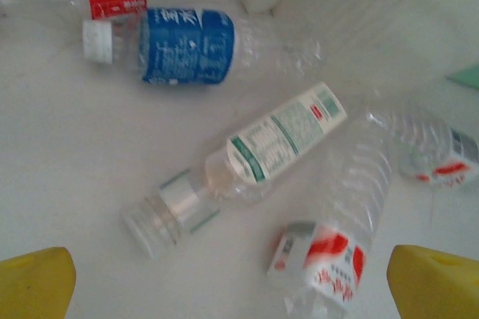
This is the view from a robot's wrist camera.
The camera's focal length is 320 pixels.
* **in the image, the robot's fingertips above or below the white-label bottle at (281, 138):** Below
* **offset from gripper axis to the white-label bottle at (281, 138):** Right 4.0 centimeters / down 2.7 centimeters
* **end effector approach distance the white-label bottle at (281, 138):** 14.9 centimeters
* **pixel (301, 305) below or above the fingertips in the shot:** Below
